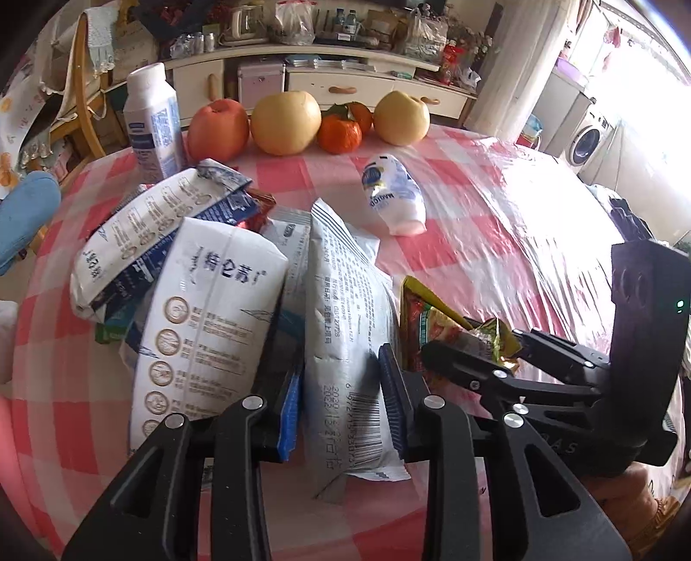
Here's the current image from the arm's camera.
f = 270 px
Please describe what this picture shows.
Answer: The picture shows a black gripper reaching towards a pile of printed packages on a table with a red-and-white checked covering, with bottles and a row of fruit beyond them and a second black gripper holding a colourful packet at the right.
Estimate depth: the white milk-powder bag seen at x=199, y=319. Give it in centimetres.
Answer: 9.6 centimeters
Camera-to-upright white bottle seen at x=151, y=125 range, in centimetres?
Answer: 16.4 centimeters
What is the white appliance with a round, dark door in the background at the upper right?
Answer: It is a front-loading washing machine.
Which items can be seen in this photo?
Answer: The photo shows several pieces of fruit, white bottles, printed packages, a checked table covering, black grippers, and household furniture and appliances in the background.
